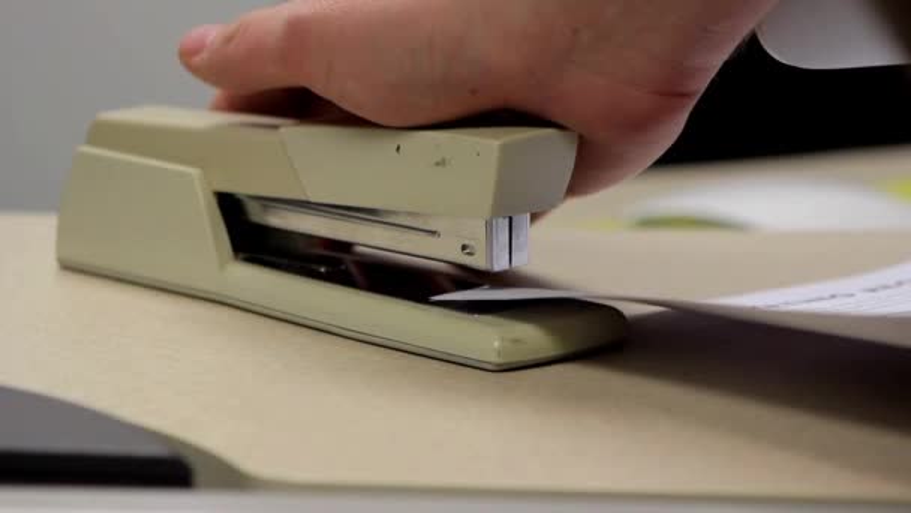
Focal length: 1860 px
Where along the depth axis is the beige plastic housing at (237, 153), counting from the camera? Use centimeters.
Around 56.1 cm
Would the point at (149, 170) be more than 30 cm from the camera in this shot? Answer yes or no.
Yes
Tell me if the point at (78, 257) is nearer to the camera than 100 cm. Answer yes or no.
Yes
Quick one: depth of the point at (651, 134)? Use centimeters.
Around 52.3 cm
Estimate depth: the point at (535, 300). Use centimeters.
Around 52.2 cm
The beige plastic housing at (237, 153) and the point at (78, 257): distance? Use centimeters.
Around 7.5 cm
